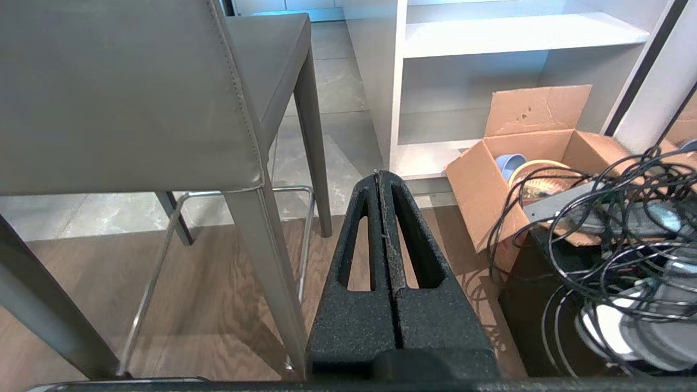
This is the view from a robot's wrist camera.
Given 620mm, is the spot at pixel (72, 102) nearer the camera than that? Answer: yes
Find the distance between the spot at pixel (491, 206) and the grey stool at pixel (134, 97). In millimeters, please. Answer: 689
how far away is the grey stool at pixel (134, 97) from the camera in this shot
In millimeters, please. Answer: 260
